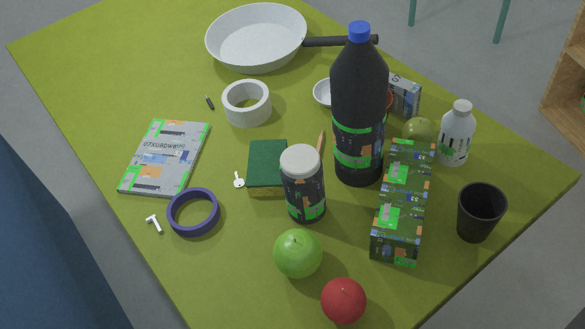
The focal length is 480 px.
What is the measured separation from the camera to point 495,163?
864 mm

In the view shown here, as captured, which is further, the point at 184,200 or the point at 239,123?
the point at 239,123

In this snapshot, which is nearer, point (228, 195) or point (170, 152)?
point (228, 195)

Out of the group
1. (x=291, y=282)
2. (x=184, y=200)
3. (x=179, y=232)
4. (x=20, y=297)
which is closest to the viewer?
(x=20, y=297)

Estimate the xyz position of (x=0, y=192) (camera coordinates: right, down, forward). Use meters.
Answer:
(-0.561, 0.053, 0.921)

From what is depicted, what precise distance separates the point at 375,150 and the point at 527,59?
5.008 ft

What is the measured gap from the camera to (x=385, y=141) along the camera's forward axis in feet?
3.029

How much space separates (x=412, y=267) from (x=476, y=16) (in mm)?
1813

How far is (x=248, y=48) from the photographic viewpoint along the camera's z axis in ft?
3.753

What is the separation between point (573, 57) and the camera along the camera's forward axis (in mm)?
1563

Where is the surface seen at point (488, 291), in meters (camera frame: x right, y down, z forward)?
(0.572, 0.371, 1.402)

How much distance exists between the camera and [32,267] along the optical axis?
78.7cm

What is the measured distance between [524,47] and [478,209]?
1.554m

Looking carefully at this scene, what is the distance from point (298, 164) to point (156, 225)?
0.298m

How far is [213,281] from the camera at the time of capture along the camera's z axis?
777 millimetres

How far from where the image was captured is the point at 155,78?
1116 millimetres

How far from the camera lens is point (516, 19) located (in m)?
2.171

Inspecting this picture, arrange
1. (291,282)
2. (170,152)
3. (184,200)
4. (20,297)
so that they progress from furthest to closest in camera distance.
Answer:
(170,152) → (184,200) → (291,282) → (20,297)

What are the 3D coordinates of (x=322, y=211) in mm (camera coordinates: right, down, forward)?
(50, 80, 811)

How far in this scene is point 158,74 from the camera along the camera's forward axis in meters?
1.124

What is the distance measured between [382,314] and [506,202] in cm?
24.9

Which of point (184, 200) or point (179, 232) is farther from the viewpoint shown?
point (184, 200)

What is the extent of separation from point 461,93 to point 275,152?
1.275m
